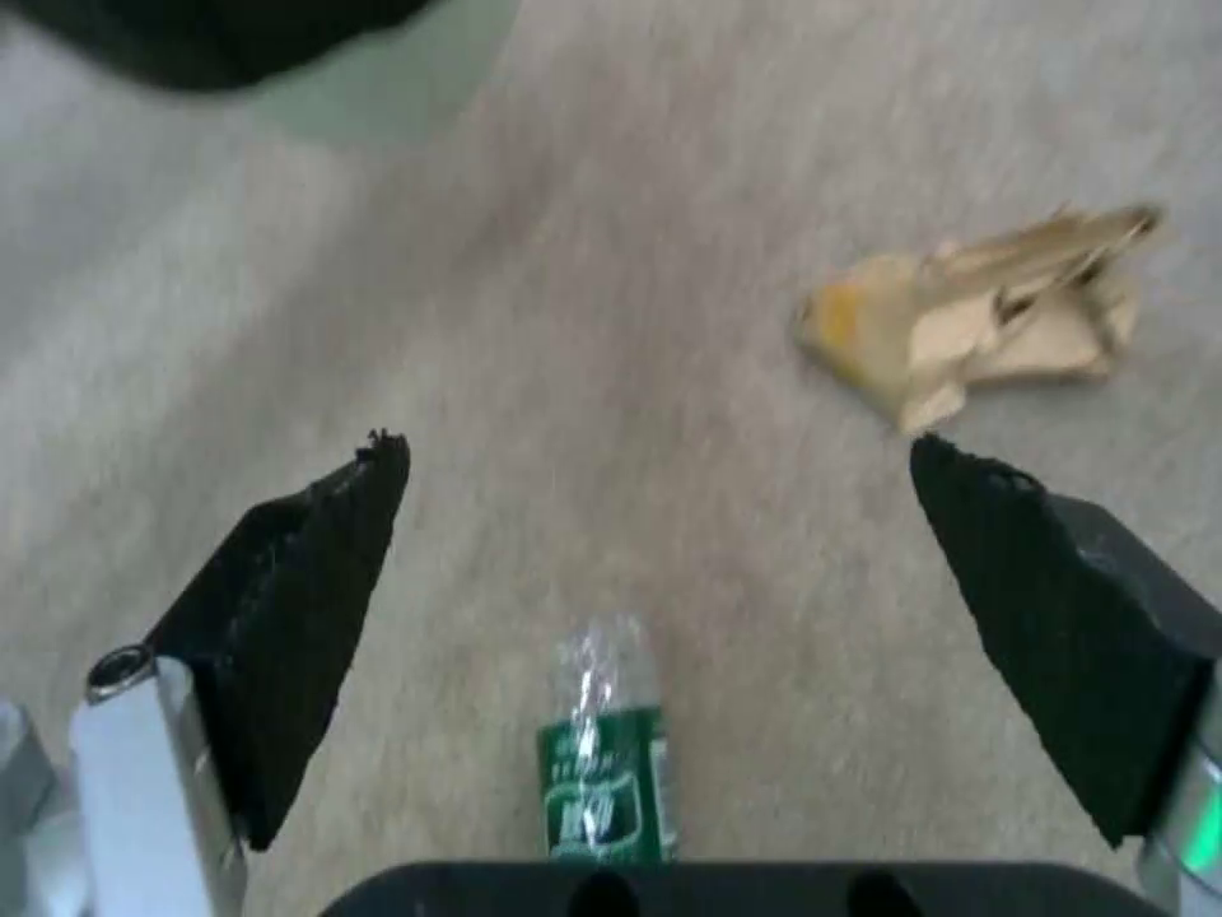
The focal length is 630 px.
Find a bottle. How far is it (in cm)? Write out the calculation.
Location: (605, 781)
Opposite edges: (537, 749), (666, 736)
Size in the image = √((666 - 537)² + (749 - 736)²) = 130 px
True size ≈ 5.5 cm
Depth = focal length × true size / size in the image = 630 × 5.5 / 130 = 26.7 cm
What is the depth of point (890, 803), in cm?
29.9
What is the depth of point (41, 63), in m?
0.581
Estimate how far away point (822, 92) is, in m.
0.471
